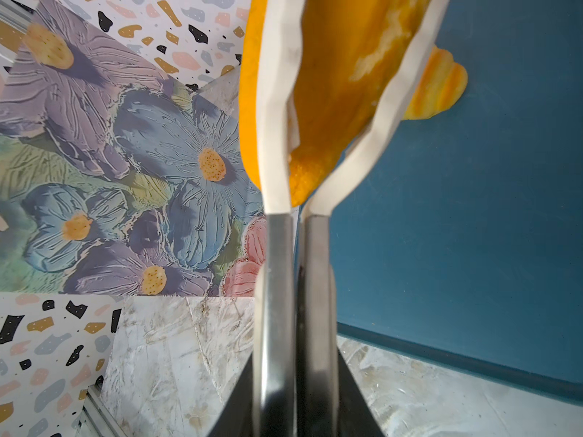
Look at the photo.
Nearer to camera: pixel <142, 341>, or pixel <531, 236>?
Pixel <531, 236>.
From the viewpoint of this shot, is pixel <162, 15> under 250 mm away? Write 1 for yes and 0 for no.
0
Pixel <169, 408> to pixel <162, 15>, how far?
676 mm.
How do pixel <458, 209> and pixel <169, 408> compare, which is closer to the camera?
Pixel <458, 209>.
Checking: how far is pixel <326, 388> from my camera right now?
61 mm.
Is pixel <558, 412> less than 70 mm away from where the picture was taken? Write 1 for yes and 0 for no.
0
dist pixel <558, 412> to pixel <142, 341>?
609 mm.
